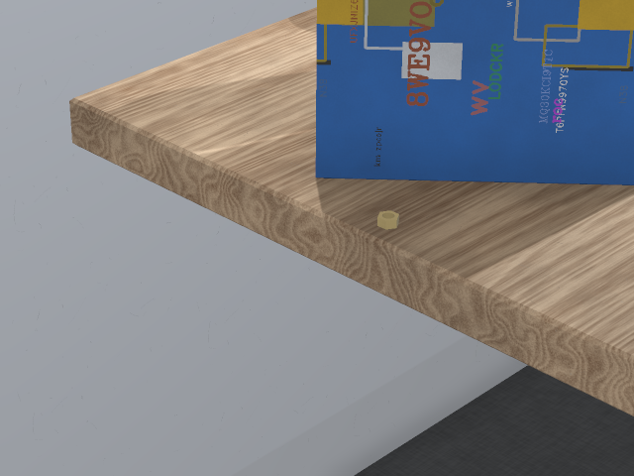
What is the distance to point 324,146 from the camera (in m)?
0.871

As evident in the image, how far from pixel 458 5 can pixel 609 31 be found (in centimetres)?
7.5

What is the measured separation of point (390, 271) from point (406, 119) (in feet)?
0.278

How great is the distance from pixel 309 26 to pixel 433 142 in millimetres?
221

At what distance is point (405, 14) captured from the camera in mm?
835

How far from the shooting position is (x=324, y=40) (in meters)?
0.843

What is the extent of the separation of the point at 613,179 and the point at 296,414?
0.846 metres

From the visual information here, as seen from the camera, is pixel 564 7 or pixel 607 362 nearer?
pixel 607 362

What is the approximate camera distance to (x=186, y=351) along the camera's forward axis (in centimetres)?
152.4

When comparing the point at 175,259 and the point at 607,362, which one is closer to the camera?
the point at 607,362

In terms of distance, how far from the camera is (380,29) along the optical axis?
839 mm

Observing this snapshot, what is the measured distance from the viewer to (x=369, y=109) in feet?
2.823

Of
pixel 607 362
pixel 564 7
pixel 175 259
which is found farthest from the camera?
pixel 175 259

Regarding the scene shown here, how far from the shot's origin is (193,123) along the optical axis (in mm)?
938

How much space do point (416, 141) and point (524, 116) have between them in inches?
2.19

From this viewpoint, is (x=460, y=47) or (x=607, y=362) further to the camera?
(x=460, y=47)

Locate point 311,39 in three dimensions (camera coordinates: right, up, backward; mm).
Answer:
(-3, 121, -1044)

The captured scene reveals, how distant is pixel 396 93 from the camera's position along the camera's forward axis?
0.856 m

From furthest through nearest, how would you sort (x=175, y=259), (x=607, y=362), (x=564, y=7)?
(x=175, y=259) → (x=564, y=7) → (x=607, y=362)

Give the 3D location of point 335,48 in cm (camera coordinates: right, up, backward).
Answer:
(0.9, 9.4, -84.5)

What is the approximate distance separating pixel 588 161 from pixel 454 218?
0.081 meters

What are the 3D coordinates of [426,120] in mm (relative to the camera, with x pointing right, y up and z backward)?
(55, 59, -862)

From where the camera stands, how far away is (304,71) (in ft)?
3.282
